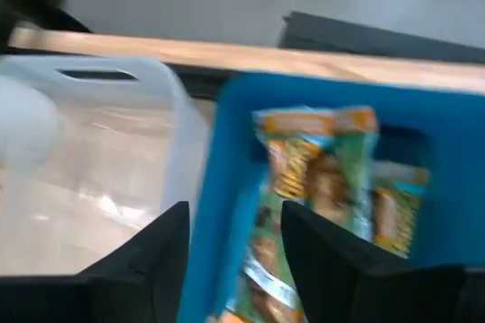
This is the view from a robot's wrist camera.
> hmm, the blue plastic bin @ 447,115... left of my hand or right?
right
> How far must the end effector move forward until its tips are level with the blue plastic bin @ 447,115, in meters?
approximately 0.037 m
